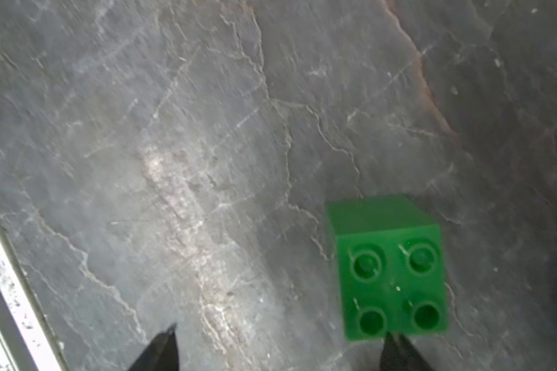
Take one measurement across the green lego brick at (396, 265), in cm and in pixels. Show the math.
Physical span ≈ 3.0 cm
Edges: (338, 271), (442, 261)
Apparent span = √((442 − 338)² + (271 − 261)²) = 104 px
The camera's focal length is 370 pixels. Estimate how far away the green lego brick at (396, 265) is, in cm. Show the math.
Depth = focal length × physical span ÷ apparent span = 370 × 3.0 ÷ 104 = 10.7 cm
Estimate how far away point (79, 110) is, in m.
0.147
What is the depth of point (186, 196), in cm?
14.9
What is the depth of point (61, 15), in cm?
14.4
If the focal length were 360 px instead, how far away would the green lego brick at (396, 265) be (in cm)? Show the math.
Depth = focal length × physical span ÷ apparent span = 360 × 3.0 ÷ 104 = 10.4 cm
